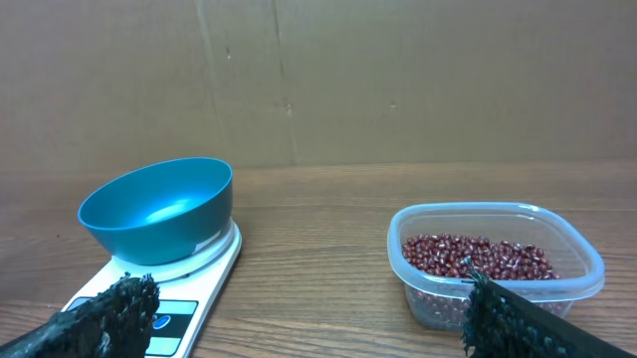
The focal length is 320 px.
Q: In a straight line, how far is the white scale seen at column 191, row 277 from the fingertips? Measure in cm. Tell me briefly.
A: I'd put it at 29.1 cm.
Q: left or right of the gripper, the blue bowl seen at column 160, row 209? Tell me briefly.
A: Left, judging by the image.
Q: How deep is the blue bowl relative to the fingertips, in the gripper's pointing direction? Measure in cm. Tell me briefly.
A: Around 30.6 cm to go.
